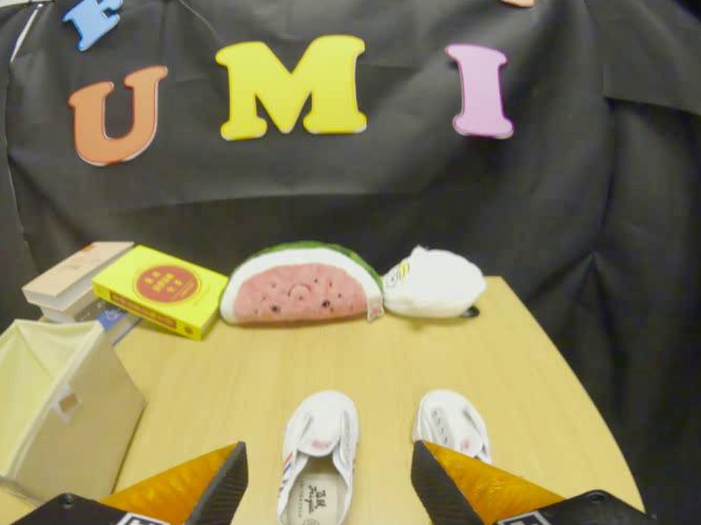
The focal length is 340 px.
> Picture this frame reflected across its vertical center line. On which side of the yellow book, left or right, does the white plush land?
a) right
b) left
b)
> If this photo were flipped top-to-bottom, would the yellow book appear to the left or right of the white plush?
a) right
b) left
b)
